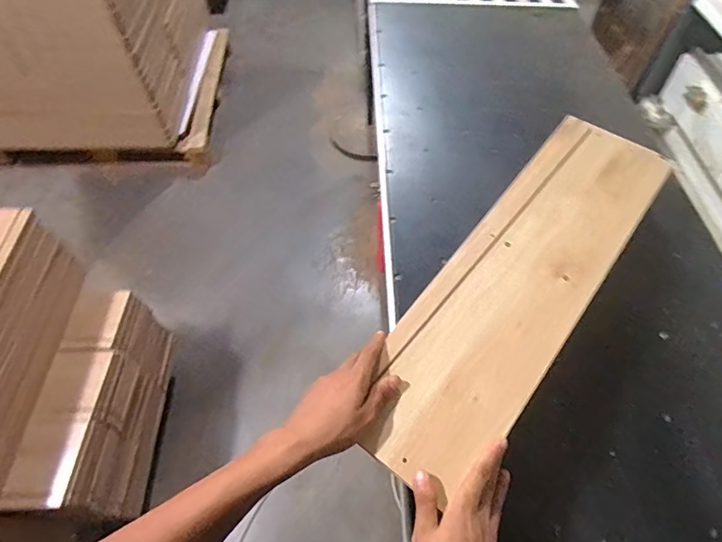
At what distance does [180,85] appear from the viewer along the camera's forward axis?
2250 mm

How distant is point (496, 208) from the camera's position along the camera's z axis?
27.44 inches

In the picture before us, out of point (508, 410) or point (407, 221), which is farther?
point (407, 221)

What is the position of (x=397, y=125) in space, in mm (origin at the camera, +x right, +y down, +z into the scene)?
(77, -301, 962)

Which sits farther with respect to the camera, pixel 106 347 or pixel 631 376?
pixel 106 347

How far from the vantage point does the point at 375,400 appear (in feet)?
1.66

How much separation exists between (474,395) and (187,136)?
195.1cm

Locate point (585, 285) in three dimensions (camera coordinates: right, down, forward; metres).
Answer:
(0.306, 0.020, 0.606)

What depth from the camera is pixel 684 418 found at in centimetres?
60.4

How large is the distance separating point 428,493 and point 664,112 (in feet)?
4.38

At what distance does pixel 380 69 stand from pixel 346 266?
859 millimetres

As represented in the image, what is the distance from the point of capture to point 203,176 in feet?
7.04

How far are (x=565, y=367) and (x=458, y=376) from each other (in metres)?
0.21

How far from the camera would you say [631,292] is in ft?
2.34

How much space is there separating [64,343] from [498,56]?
1.23 metres

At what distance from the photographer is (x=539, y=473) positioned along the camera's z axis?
1.893 ft

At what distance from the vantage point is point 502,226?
0.67m

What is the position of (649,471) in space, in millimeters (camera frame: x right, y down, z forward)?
(377, 261, 575)

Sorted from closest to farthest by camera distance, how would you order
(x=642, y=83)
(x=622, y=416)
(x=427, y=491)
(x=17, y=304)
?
(x=427, y=491) → (x=622, y=416) → (x=17, y=304) → (x=642, y=83)

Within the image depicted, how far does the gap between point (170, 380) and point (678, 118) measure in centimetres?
168.3

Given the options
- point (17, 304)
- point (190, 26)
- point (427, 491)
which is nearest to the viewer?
point (427, 491)

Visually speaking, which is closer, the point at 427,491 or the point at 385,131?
the point at 427,491

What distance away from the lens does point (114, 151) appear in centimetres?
207.3
